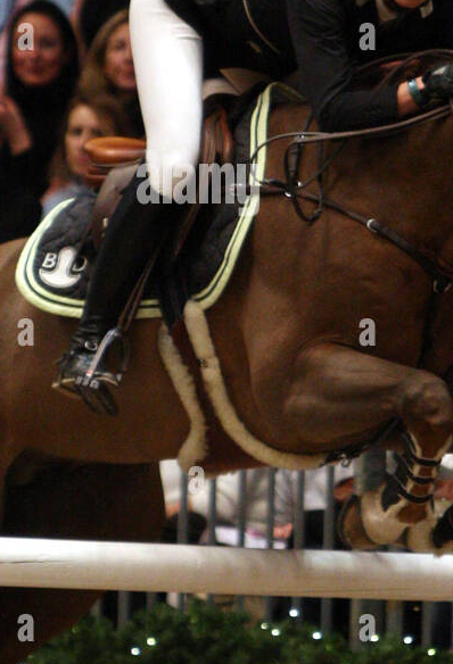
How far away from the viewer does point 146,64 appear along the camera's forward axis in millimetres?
10887

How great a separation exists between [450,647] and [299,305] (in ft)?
11.7

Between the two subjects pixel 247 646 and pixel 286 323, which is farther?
pixel 247 646

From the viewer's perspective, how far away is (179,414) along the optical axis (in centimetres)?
1069

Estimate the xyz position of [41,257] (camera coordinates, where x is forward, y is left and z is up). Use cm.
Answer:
(1118, 45, 18)

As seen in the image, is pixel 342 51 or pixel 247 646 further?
pixel 247 646

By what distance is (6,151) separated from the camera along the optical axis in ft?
57.4

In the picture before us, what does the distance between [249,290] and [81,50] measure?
7.41m

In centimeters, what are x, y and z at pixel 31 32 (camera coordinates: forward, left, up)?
(1751, 75, 114)

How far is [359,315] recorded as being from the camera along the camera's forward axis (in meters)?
10.0

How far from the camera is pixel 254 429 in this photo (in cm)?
1036

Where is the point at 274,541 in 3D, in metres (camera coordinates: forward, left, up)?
(13.33, -0.14, -0.61)

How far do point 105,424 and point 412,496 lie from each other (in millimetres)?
1578

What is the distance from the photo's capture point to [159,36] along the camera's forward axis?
1089 centimetres

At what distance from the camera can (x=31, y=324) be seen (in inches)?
441

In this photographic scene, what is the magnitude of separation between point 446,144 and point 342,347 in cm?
53

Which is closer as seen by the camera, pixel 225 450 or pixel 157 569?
pixel 157 569

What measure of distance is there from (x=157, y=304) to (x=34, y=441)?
78 centimetres

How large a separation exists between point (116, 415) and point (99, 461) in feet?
1.63

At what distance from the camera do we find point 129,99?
16360 millimetres

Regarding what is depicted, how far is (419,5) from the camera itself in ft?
33.9
